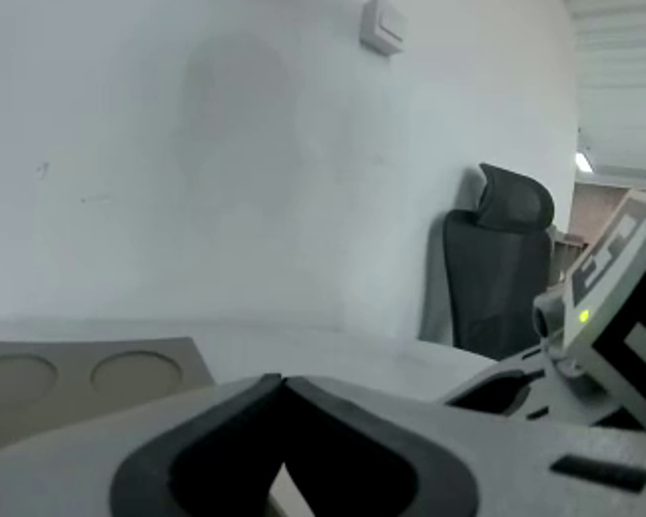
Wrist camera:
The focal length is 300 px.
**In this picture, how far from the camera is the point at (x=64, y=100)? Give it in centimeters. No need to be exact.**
Roughly 27 cm.

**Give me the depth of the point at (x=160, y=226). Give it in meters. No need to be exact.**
Roughly 0.39 m.

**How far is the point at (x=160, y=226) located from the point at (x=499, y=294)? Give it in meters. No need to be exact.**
Roughly 0.91 m.

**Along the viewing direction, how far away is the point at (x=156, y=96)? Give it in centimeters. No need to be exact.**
Roughly 34 cm.

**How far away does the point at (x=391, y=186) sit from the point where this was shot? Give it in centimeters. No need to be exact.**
Roughly 65 cm.

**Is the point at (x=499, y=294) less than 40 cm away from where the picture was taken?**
No.

